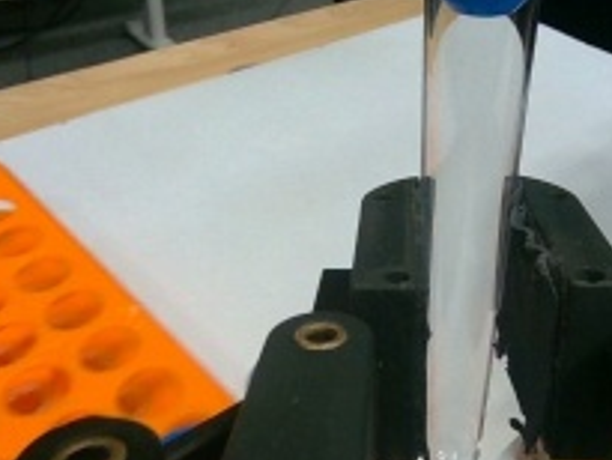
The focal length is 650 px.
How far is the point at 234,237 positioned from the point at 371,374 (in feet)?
0.881

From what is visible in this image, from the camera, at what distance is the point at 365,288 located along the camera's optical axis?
77 mm

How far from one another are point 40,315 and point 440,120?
0.187m

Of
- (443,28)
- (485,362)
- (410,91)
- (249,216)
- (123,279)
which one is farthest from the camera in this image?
(410,91)

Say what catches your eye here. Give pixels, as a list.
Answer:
- clear test tube [473, 183]

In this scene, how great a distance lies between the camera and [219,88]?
0.450 metres

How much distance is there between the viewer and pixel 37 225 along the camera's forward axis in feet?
0.854

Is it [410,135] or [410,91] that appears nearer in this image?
[410,135]

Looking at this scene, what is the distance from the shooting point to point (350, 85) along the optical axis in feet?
1.512

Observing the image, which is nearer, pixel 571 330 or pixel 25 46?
pixel 571 330

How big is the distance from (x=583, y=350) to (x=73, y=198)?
1.045 feet

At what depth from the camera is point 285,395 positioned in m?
0.064

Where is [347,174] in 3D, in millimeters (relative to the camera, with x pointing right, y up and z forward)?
(25, 32, 375)

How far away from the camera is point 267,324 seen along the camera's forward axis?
288 mm

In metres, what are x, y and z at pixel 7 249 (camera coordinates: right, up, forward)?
(-0.106, -0.007, 0.252)

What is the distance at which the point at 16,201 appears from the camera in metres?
0.272

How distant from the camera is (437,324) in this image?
0.088 meters

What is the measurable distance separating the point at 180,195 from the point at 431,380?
0.278 m
